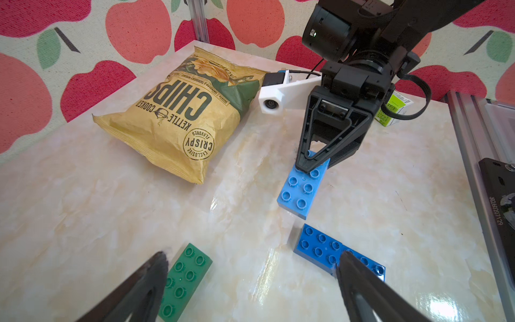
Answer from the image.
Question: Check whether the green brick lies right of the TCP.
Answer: no

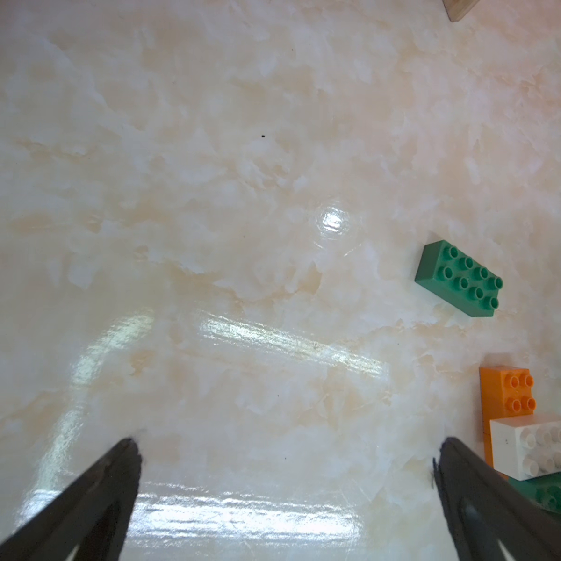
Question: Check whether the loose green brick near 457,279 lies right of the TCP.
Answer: yes

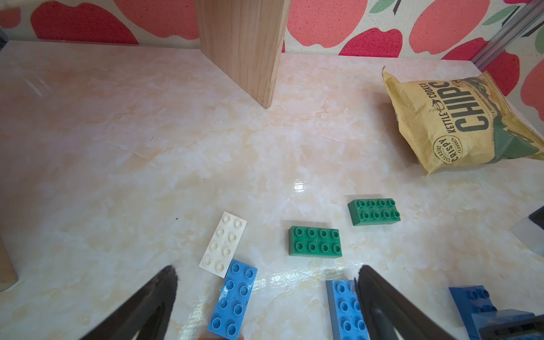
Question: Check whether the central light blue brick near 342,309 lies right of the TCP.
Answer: yes

